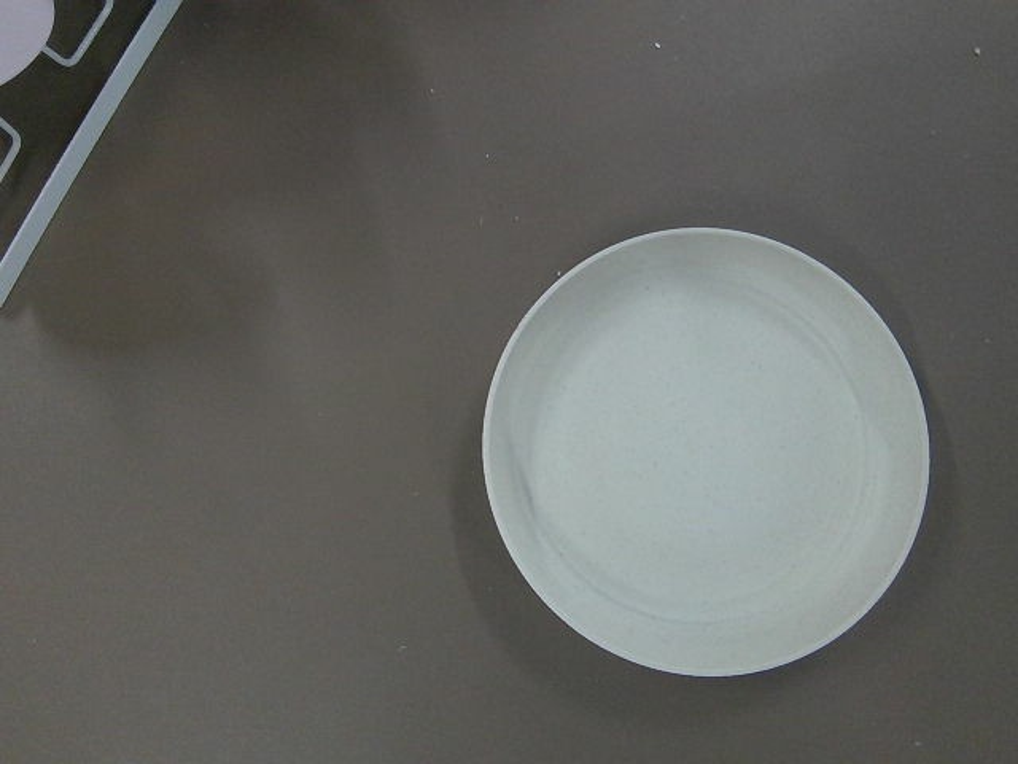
the plate width across = 8.2 inches
